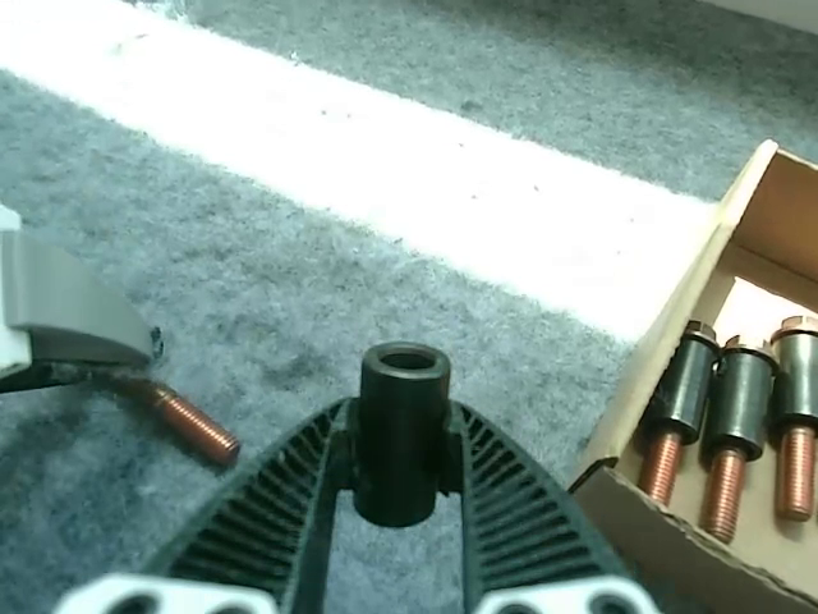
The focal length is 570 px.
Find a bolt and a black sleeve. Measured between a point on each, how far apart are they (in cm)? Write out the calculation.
Bolt: pixel (193, 427), depth ≈ 18.8 cm
Black sleeve: pixel (403, 383), depth ≈ 11.5 cm
Gap across the image ≈ 7.5 cm
Depth gap = 18.8 - 11.5 = 7.3 cm
Total distance = √(gap across the image² + depth gap²) = √(7.5² + 7.3²) = 10.5 cm
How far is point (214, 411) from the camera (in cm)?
19.8
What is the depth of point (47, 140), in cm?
26.4
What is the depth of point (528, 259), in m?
0.244
